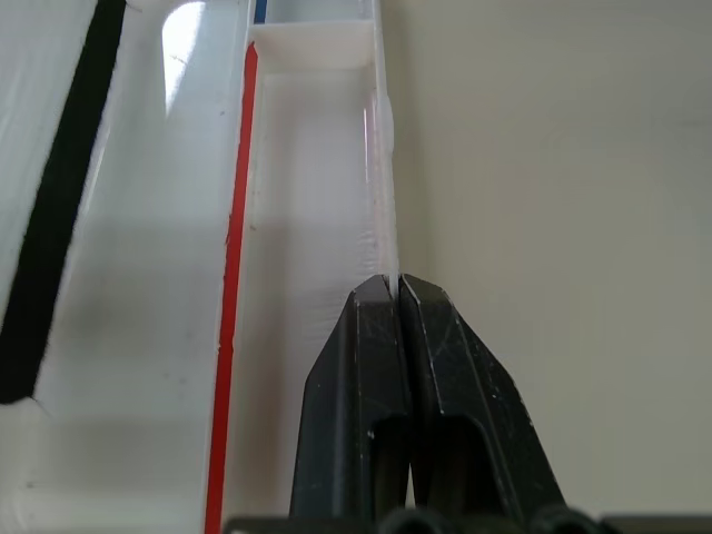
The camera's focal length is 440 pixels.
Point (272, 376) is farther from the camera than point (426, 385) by 0.034m.
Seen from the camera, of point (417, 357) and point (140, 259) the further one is point (140, 259).
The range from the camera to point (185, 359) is 0.097m.
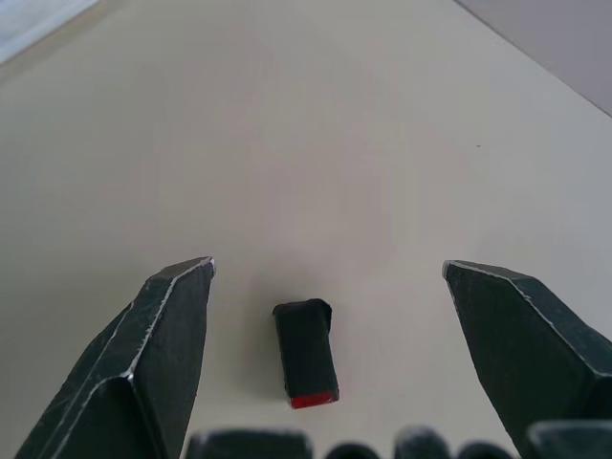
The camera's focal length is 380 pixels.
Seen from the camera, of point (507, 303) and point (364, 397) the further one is point (364, 397).
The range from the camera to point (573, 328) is 0.063m.
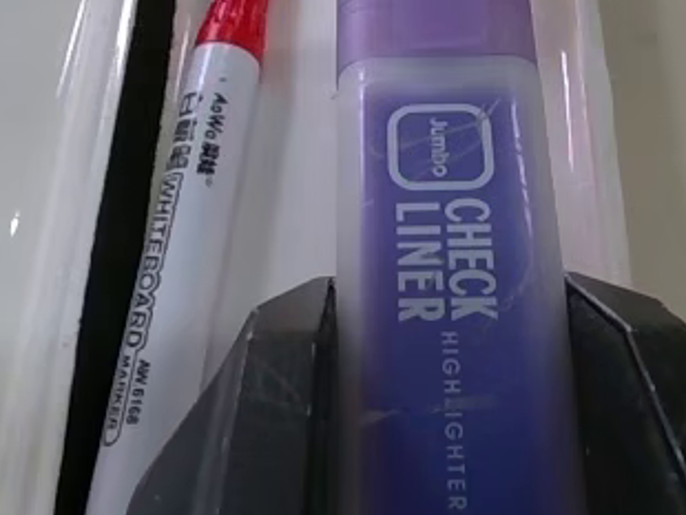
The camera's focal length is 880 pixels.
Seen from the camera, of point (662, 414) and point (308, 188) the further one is point (308, 188).
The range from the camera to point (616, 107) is 0.150m.
